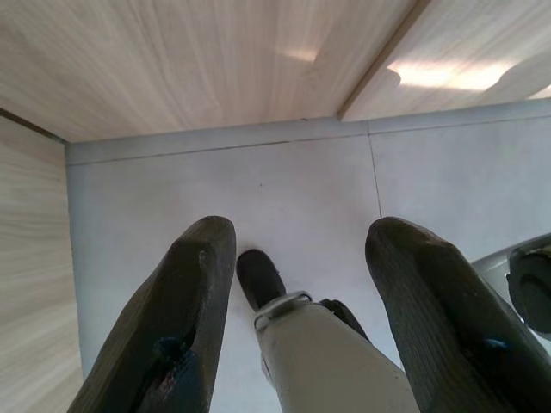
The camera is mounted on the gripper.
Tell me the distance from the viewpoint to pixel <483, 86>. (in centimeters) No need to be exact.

54 centimeters

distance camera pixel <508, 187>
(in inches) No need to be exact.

27 inches

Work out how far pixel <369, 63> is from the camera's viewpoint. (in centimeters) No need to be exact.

42 centimeters

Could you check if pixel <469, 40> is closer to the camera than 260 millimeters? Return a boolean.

false

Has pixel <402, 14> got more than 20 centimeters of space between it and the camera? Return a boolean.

true

